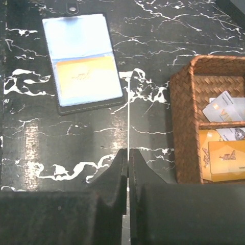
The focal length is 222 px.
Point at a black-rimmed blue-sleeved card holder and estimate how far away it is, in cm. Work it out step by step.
Location: (77, 36)
Opposite edges: (74, 16), (92, 107)
Size in pixels = √((92 - 74)² + (107 - 16)²) = 93 px
True size ≈ 14.7 cm
Depth = focal length × true size / size in pixels = 222 × 14.7 / 93 = 35.1 cm
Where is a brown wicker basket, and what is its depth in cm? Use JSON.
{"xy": [183, 128], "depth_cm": 32.1}
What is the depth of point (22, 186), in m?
0.312
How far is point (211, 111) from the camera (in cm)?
38.4
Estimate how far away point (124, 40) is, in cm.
37.1
